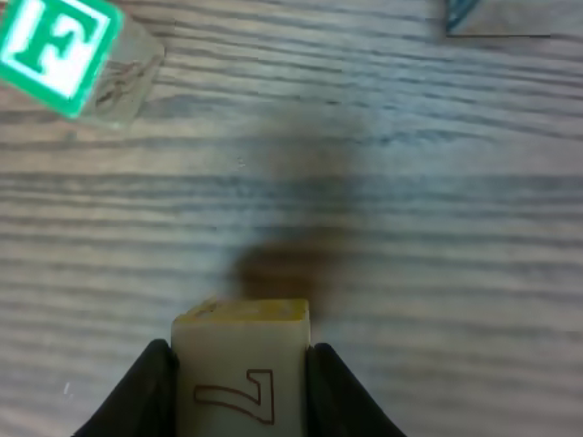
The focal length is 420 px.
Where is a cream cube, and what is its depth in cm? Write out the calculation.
Location: (239, 339)
Edges: (179, 373), (304, 373)
Size in the image = 304 − 179 = 125 px
Real size ≈ 2.5 cm
Depth = focal length × real size / size in the image = 420 × 2.5 / 125 = 8.4 cm
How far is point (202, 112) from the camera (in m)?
0.134
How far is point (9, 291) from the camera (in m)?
0.149
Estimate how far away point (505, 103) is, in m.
0.122
